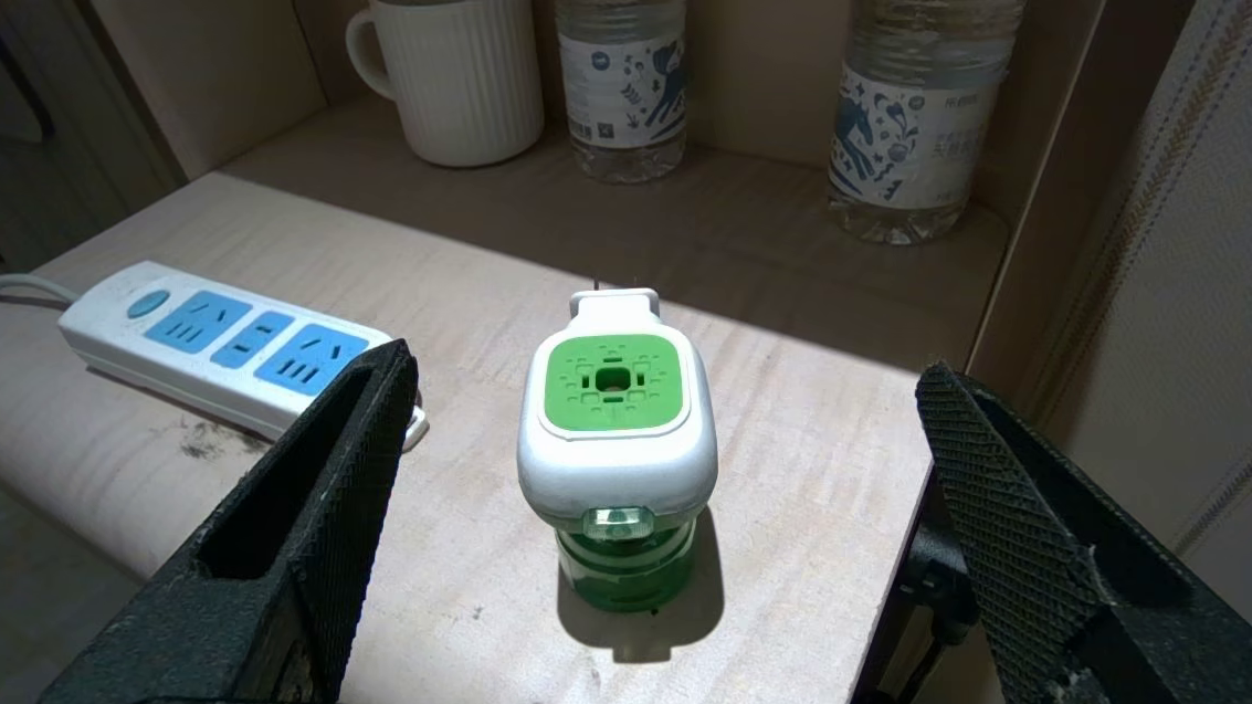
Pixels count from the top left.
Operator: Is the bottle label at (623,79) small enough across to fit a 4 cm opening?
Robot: nope
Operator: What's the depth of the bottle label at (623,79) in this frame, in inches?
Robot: 14.9 in
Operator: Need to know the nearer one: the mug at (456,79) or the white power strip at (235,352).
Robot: the white power strip
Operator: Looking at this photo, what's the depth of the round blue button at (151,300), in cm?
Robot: 32.4 cm
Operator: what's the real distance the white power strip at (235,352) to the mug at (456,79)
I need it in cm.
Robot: 21.8 cm
